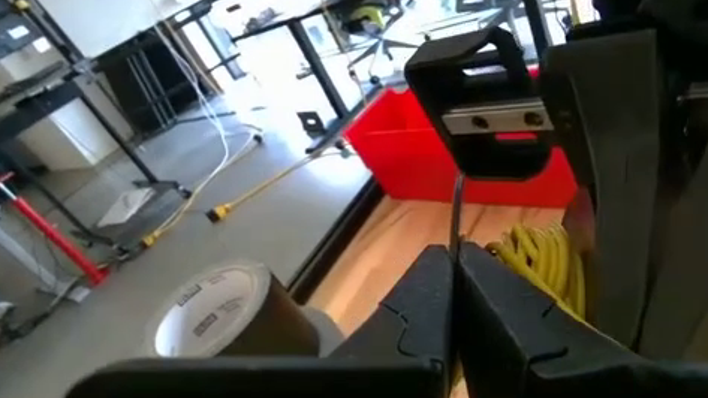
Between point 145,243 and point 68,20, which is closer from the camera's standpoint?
point 145,243

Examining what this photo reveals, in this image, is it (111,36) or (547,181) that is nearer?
(547,181)

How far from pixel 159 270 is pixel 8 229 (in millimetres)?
1165

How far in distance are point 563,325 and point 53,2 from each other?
14.231 feet

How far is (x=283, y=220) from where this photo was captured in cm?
249.3

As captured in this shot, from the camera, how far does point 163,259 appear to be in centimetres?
278.4

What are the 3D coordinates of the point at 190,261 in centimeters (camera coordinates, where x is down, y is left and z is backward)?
(32.2, 84.0, -260.7)

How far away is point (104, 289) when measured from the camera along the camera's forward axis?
2.817 meters

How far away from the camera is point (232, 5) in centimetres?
280.4

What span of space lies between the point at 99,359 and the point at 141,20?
8.728ft

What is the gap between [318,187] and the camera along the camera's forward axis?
8.634ft

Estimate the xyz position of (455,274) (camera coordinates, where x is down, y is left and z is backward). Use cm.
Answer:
(1.4, -1.8, -8.6)

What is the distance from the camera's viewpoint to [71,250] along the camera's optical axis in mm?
2924

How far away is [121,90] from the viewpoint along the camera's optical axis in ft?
14.322

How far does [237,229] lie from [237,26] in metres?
1.153

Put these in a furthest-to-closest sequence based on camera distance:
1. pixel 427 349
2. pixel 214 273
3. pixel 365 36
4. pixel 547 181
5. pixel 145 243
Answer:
pixel 365 36
pixel 145 243
pixel 547 181
pixel 214 273
pixel 427 349

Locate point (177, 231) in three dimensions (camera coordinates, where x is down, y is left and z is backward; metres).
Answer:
(0.192, 1.052, -3.017)

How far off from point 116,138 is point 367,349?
12.397 ft

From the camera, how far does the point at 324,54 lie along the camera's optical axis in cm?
351.5

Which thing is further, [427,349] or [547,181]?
[547,181]

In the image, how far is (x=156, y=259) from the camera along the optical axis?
2.827 meters

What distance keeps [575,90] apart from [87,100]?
348.4 cm

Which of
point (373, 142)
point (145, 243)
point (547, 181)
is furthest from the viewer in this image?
point (145, 243)
